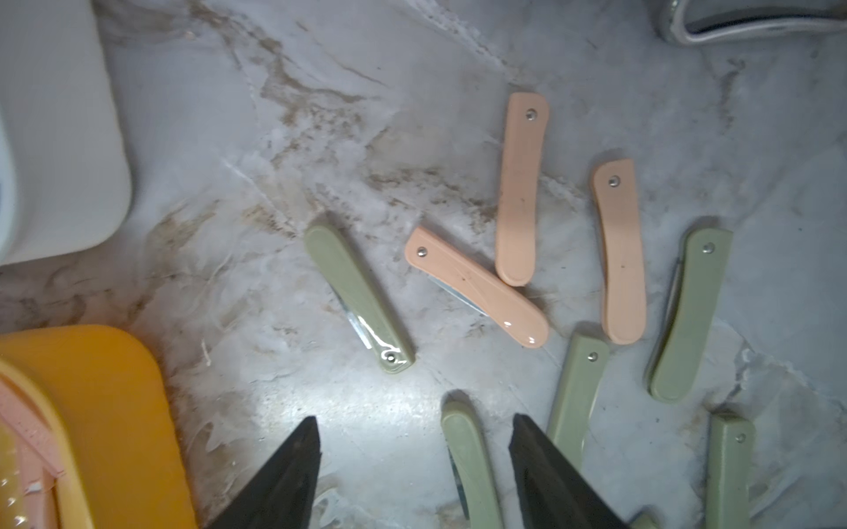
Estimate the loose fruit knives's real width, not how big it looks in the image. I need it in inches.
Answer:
0.8 inches
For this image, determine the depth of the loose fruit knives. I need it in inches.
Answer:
6.5 inches
